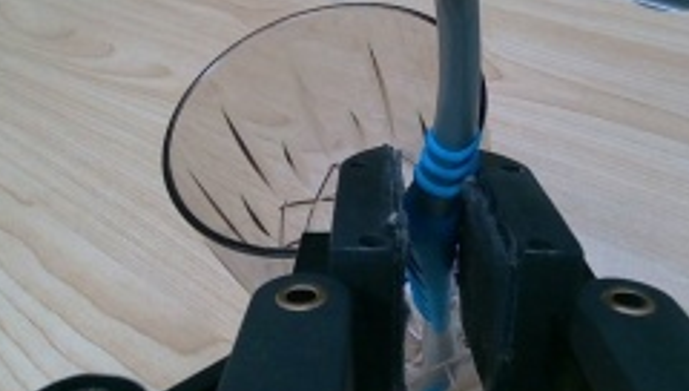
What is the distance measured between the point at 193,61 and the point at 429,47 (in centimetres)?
20.7

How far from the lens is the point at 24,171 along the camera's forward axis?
12.55 inches

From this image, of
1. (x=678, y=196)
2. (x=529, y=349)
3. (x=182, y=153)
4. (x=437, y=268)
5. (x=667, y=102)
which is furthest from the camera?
(x=667, y=102)

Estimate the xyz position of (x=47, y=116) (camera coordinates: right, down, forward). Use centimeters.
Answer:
(-15.8, -4.2, 34.0)

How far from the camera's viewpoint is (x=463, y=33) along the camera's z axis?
7.9 cm

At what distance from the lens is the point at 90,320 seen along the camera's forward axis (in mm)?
254

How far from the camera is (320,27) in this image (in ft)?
0.551

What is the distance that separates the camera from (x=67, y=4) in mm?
403

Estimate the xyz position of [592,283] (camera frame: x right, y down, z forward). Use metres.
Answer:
(0.030, 0.011, 0.075)

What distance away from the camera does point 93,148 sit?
12.39 inches

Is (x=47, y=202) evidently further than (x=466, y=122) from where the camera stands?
Yes

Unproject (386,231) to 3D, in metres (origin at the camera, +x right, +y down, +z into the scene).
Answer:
(0.006, 0.005, 0.082)

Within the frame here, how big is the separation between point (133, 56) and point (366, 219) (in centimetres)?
30.5

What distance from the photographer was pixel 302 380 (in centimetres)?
6.0

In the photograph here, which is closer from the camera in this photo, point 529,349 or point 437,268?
point 529,349

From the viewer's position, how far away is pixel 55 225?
291mm

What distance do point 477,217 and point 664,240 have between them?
0.499 ft

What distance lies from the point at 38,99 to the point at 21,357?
0.519 ft

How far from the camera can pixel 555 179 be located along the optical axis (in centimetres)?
23.6

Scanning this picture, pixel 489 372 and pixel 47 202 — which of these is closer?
pixel 489 372

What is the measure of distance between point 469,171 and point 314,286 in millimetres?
33

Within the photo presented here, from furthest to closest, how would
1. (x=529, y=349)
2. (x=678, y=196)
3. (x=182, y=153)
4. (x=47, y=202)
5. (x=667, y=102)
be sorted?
(x=47, y=202), (x=667, y=102), (x=678, y=196), (x=182, y=153), (x=529, y=349)
